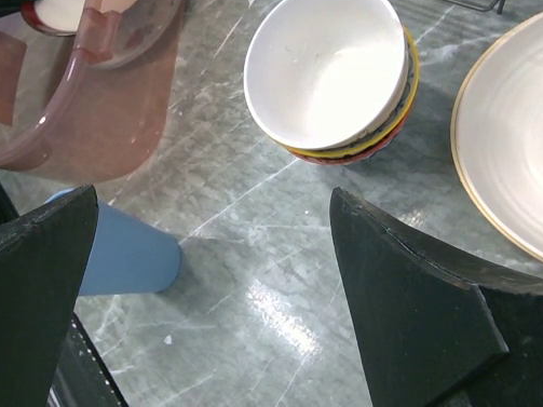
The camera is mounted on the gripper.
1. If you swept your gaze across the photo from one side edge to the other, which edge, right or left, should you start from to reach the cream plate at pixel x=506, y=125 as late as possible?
left
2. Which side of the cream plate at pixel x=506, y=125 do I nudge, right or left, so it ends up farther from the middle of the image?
left
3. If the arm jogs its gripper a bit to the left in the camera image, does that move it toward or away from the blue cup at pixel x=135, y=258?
toward
